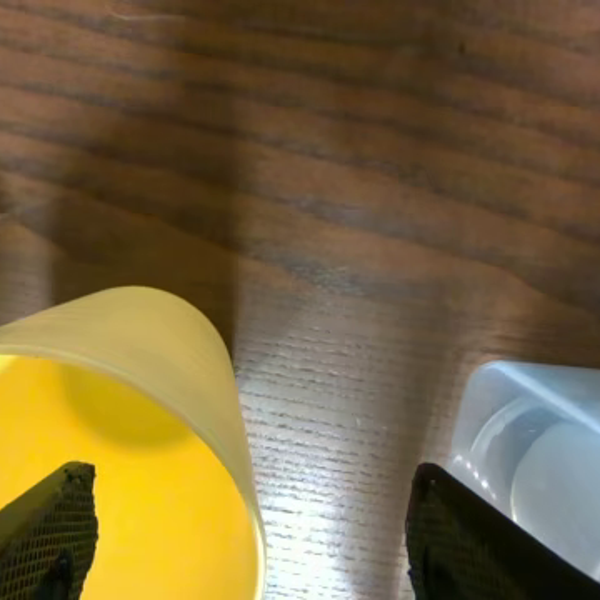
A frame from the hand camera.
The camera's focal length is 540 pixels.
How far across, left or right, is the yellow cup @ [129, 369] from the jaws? Left by 1.7 cm
